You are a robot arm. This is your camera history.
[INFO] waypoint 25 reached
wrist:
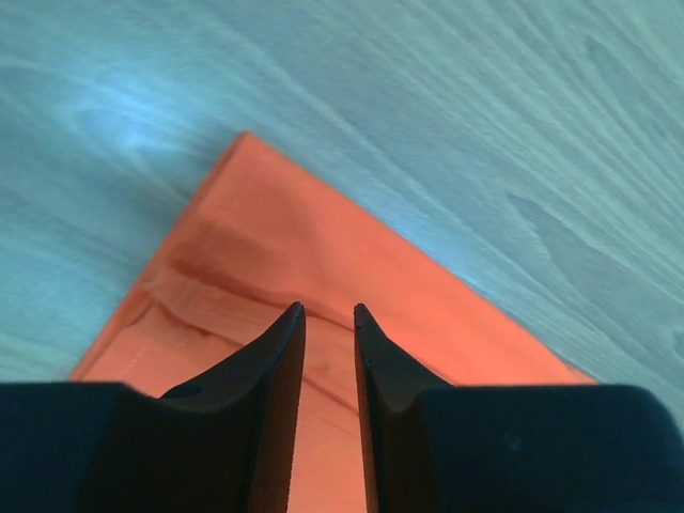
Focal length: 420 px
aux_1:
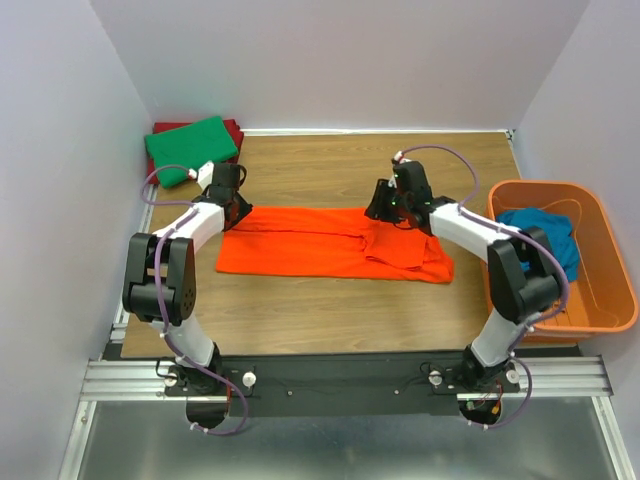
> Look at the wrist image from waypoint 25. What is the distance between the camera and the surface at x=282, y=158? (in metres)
approx. 0.169 meters
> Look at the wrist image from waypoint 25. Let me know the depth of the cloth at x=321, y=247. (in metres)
approx. 0.196 meters
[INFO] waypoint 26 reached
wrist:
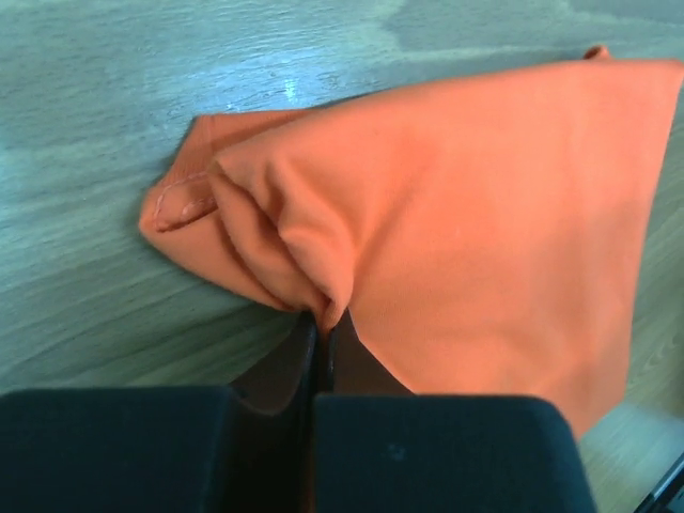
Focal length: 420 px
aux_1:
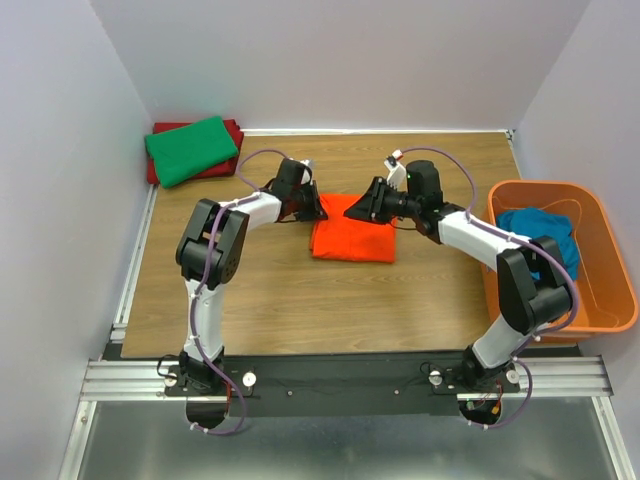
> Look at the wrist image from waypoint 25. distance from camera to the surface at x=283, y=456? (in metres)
approx. 0.105 meters
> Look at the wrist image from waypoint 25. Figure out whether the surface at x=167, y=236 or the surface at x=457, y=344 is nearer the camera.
the surface at x=167, y=236
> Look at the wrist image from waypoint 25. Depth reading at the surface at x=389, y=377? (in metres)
approx. 0.082 meters
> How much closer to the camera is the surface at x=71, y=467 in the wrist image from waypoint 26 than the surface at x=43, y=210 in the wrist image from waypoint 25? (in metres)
0.130 meters
